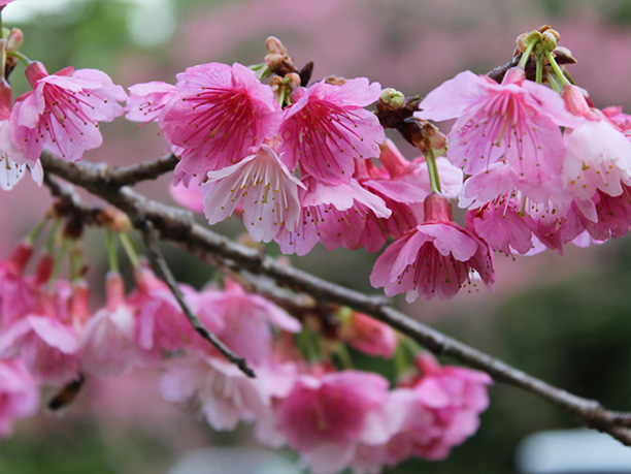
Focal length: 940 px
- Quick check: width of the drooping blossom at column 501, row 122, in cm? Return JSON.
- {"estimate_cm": 2.9}
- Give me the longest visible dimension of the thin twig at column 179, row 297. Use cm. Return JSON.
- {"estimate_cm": 5.0}
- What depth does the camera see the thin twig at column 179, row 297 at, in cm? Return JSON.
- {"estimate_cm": 24.5}
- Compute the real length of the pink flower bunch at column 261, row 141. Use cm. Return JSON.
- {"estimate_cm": 5.4}
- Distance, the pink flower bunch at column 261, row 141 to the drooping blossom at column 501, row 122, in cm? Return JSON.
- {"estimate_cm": 5.0}
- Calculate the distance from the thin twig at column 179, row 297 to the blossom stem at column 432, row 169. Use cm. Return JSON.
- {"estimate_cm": 7.6}
